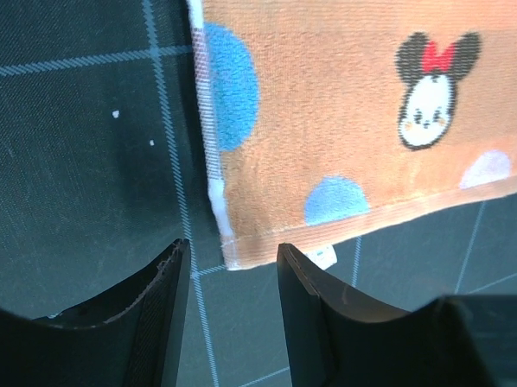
- Is the small white label seen at [323, 256] less than 3 cm from the gripper's fingertips? Reply YES or NO.
- NO
- The towel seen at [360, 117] sideways from the fingers: how far? A rough figure will do.
- From here, 6 cm to the right.
- Along the approach direction, how far must the gripper still advance to reach the towel? A rough figure will do.
- I'd say 6 cm.
